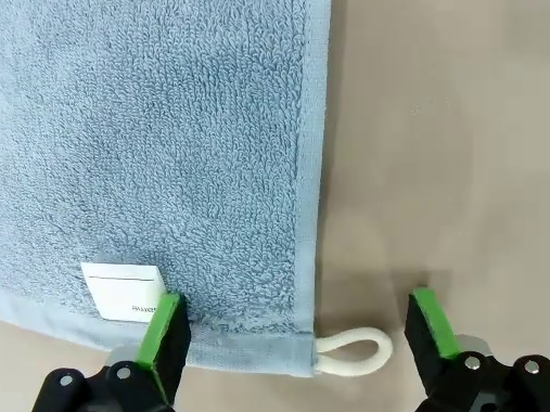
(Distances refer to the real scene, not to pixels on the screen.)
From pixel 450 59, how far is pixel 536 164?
50 mm

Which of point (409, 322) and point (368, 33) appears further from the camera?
point (409, 322)

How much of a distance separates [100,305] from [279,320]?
76 millimetres

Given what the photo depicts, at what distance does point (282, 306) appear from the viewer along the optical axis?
14.5 cm

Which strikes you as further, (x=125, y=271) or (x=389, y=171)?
(x=125, y=271)

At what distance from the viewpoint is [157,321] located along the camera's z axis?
123mm

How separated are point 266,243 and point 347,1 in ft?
0.274

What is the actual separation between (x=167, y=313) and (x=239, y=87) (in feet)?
0.257

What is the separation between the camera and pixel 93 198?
0.440 feet

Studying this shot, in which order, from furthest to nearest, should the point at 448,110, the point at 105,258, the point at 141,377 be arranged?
the point at 105,258, the point at 448,110, the point at 141,377

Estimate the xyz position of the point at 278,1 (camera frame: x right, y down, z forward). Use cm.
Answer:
(0.0, -6.0, 10.6)

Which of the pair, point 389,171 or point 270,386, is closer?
point 389,171

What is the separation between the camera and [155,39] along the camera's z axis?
11.2cm

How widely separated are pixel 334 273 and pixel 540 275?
87 millimetres

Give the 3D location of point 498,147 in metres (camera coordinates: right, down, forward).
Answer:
(0.075, -0.019, 0.117)

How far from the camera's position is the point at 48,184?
0.134 meters

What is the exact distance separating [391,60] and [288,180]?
0.050m

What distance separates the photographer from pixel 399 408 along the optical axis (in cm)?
16.5

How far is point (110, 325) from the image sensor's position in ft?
0.512

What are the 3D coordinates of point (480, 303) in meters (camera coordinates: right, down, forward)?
(0.082, 0.040, 0.140)

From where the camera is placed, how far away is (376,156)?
0.122 meters

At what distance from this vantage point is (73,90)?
12.0 cm

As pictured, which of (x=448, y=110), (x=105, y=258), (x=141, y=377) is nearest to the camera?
(x=141, y=377)
